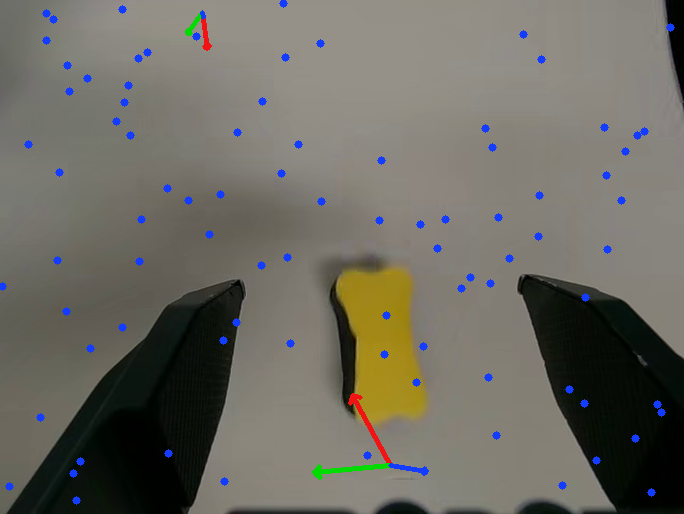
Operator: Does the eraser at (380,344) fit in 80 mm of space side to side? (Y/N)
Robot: Y.
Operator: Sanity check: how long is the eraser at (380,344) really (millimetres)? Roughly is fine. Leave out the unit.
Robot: 66
